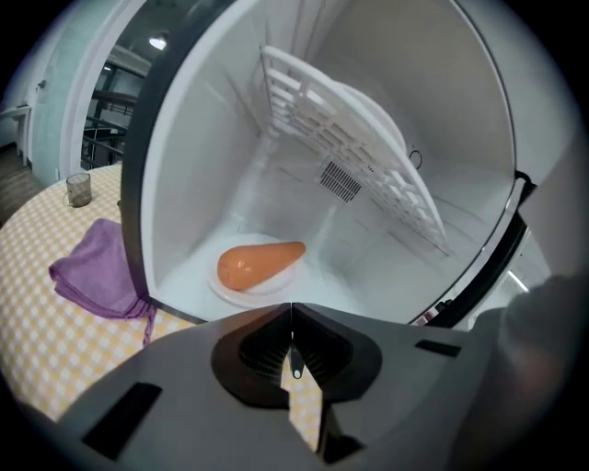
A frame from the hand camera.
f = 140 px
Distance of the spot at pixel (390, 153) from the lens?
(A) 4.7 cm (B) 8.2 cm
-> B
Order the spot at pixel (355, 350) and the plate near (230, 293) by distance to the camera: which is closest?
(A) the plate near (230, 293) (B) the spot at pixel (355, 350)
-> B
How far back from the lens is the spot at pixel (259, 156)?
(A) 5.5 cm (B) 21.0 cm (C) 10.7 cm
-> B
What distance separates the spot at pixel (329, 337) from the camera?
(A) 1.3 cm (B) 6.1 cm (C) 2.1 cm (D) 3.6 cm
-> B
